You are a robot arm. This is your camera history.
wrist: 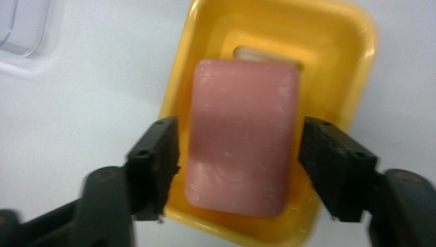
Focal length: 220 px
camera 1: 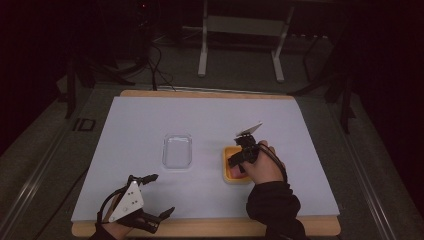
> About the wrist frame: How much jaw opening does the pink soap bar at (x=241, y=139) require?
4.1 cm.
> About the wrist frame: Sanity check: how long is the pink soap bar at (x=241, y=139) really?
6.3 cm.
